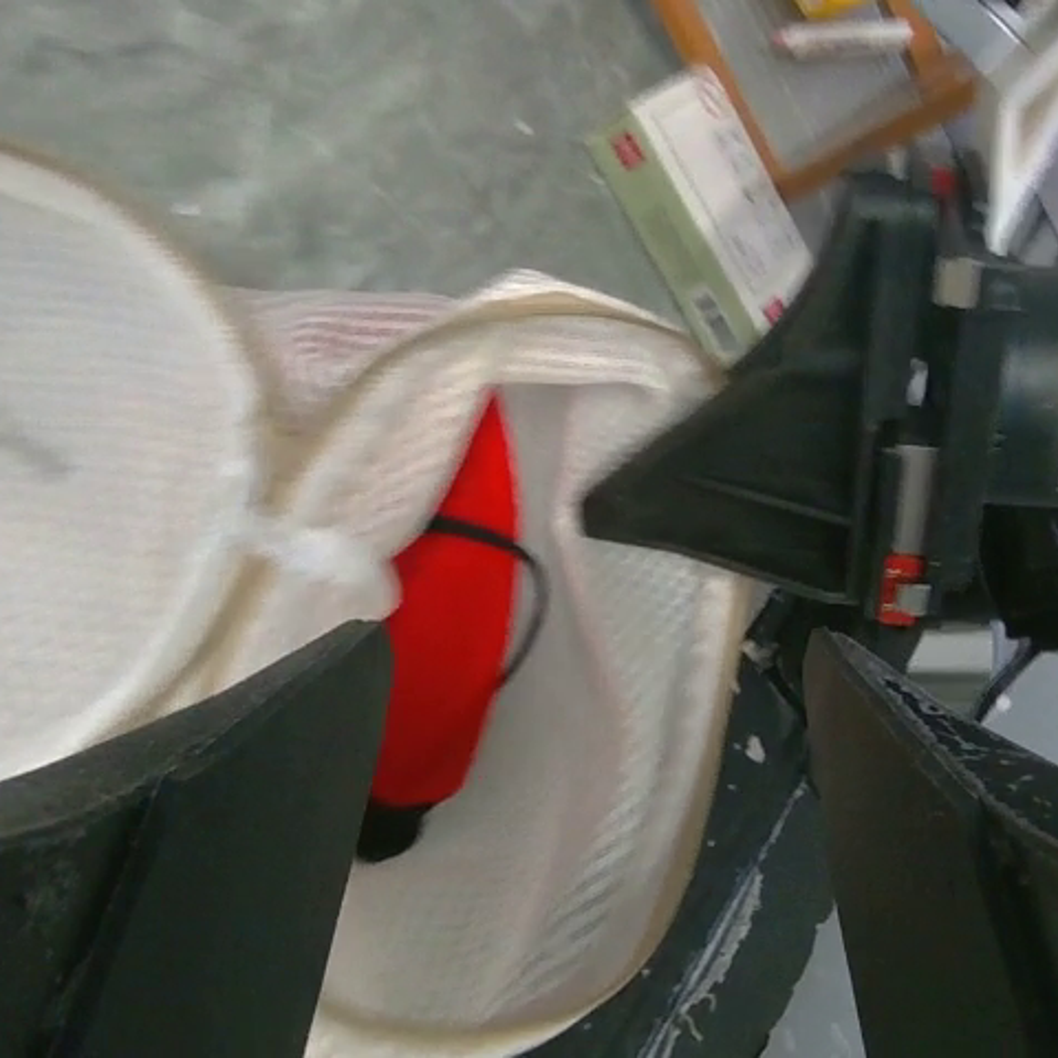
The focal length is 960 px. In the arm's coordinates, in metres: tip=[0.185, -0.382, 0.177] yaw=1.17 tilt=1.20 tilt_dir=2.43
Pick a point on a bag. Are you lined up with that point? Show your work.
Bag: pixel (62, 494)
Where the gripper would land if it went straight down: (268, 682)
Offset right in the image ≈ -0.064 m
Offset up in the image ≈ 0.036 m
Image right, in the arm's axes = (cos(yaw), sin(yaw)) = (cos(1.17), sin(1.17)) = (0.390, 0.921)
Image up, in the arm's axes = (-sin(yaw), cos(yaw)) = (-0.921, 0.390)
Move = offset right × image right + offset up × image up = -0.064 × (0.390, 0.921) + 0.036 × (-0.921, 0.390) = (-0.058, -0.045) m
Target = tip + move = (0.185, -0.382) + (-0.058, -0.045) = (0.127, -0.427) m
Distance to move = √((-0.058)² + (-0.045)²) = 0.073 m
Lined up (within 0.02 m)? 0.073 ≥ 0.02, so no
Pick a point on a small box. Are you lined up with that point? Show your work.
Small box: pixel (679, 159)
Where the gripper would land if it went straight down: (268, 682)
Offset right in the image ≈ 0.126 m
Offset up in the image ≈ 0.202 m
Image right, in the arm's axes = (cos(yaw), sin(yaw)) = (cos(1.17), sin(1.17)) = (0.390, 0.921)
Image up, in the arm's axes = (-sin(yaw), cos(yaw)) = (-0.921, 0.390)
Move = offset right × image right + offset up × image up = 0.126 × (0.390, 0.921) + 0.202 × (-0.921, 0.390) = (-0.137, 0.195) m
Target = tip + move = (0.185, -0.382) + (-0.137, 0.195) = (0.048, -0.187) m
Distance to move = √((-0.137)² + 0.195²) = 0.238 m
Lined up (within 0.02 m)? 0.238 ≥ 0.02, so no
